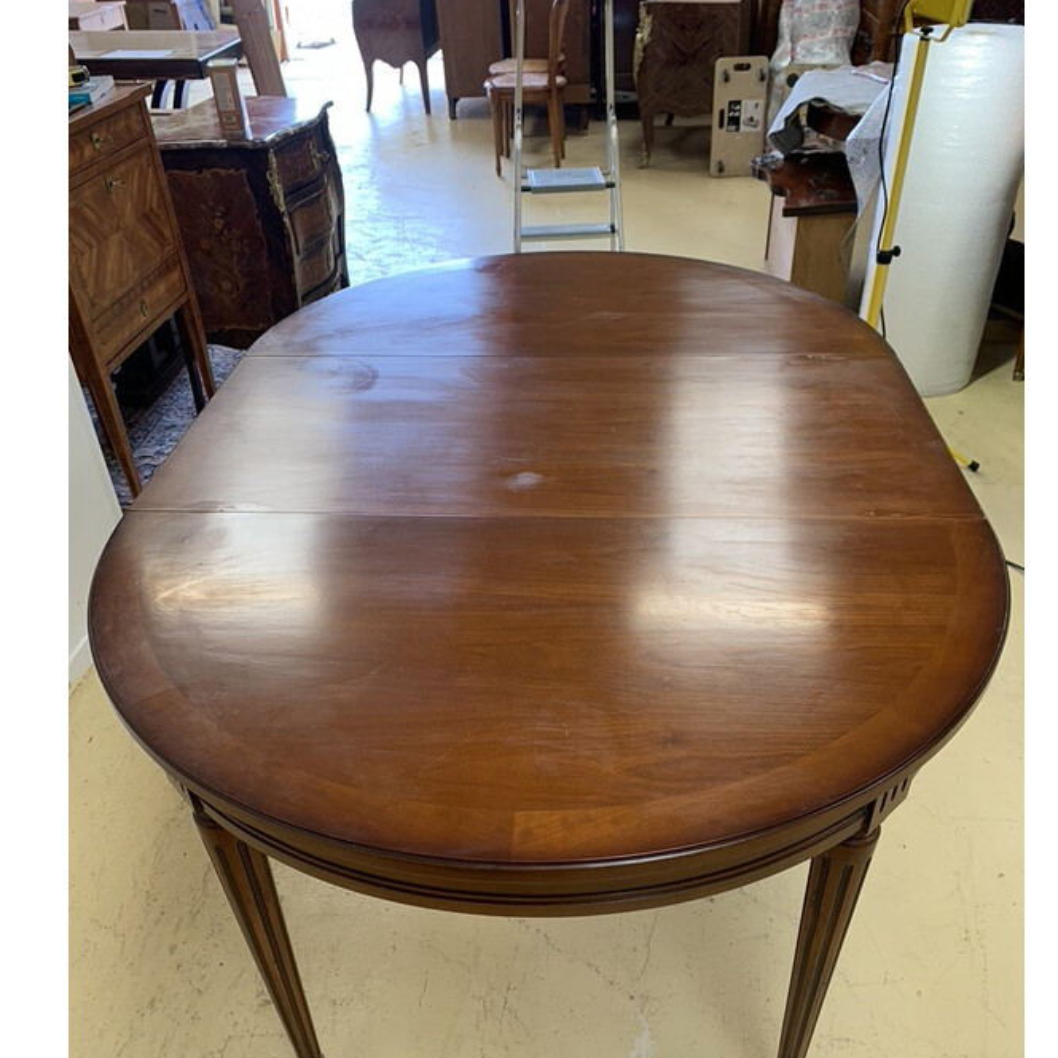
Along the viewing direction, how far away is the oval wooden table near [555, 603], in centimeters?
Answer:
174.4 cm or so.
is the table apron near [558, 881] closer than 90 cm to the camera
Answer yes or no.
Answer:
no
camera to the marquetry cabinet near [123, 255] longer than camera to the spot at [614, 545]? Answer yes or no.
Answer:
yes
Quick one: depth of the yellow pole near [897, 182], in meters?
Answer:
2.820 m from the camera.
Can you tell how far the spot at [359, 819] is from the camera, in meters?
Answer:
That's 1.536 m.
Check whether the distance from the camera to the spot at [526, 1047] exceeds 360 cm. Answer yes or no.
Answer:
no
